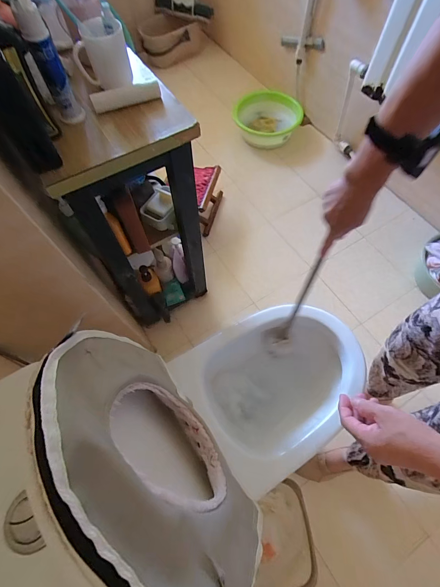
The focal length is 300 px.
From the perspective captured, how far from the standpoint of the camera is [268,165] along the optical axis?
1.46m

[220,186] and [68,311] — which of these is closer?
[68,311]

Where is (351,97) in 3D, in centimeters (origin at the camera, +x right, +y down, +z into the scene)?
(53.1, -78.9, 121.6)

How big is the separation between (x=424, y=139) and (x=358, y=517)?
105.4 cm

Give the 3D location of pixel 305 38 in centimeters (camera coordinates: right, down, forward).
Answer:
(36.9, -109.4, 130.3)

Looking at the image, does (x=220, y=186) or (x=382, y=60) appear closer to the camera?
(x=382, y=60)

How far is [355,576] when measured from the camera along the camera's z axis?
0.85 metres

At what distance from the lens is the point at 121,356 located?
42.9cm

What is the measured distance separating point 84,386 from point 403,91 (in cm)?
47.9

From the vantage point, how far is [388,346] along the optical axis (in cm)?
73.6

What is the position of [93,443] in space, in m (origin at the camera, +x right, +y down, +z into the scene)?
(-0.102, 0.121, 0.236)

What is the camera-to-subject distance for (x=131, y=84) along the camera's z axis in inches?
23.55

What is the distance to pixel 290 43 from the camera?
1.42 metres

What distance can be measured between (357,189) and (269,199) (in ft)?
3.22

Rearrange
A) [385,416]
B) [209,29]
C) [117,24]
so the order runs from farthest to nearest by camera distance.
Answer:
[209,29] → [117,24] → [385,416]

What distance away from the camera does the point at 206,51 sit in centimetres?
180.2

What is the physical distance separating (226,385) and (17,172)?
0.64 m

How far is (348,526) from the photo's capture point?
0.90 meters

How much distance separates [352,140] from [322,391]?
119.5 cm

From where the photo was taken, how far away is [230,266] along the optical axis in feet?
4.09

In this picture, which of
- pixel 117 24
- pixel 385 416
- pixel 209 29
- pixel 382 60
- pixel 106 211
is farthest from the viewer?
pixel 209 29

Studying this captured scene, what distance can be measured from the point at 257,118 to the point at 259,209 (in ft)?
1.65

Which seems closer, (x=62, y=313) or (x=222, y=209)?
(x=62, y=313)
